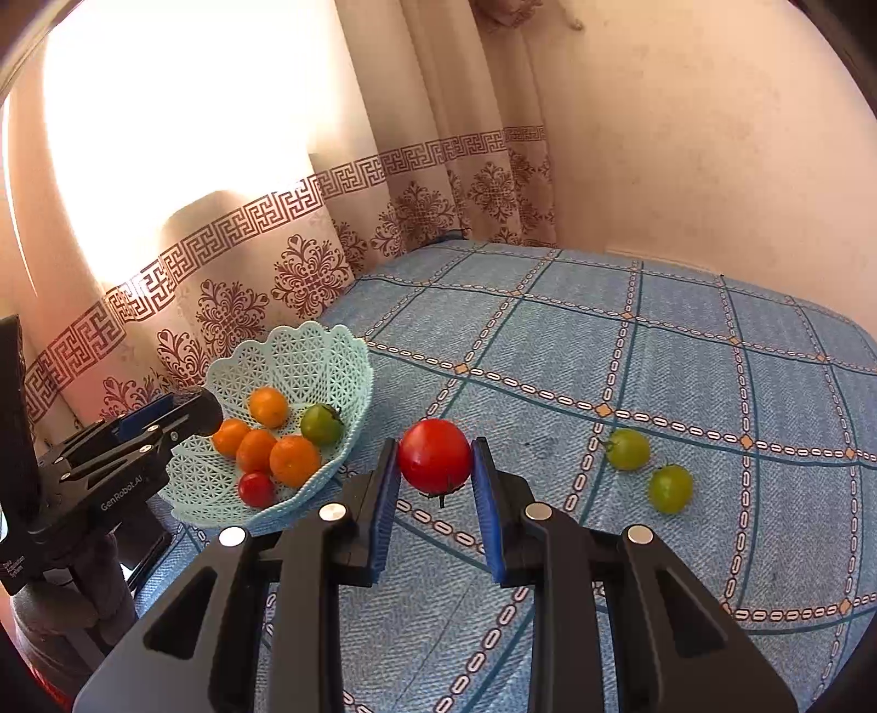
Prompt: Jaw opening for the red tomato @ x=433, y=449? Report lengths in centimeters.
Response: Something like 2.5 cm.

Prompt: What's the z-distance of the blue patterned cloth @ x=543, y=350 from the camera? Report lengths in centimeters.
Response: It's roughly 29.3 cm from the lens.

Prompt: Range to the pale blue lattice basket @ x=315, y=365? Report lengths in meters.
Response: Roughly 0.316 m from the viewpoint.

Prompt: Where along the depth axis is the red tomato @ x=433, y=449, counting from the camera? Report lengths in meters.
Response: Around 0.111 m.

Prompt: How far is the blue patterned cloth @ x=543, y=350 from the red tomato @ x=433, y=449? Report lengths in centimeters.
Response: 21.0 cm

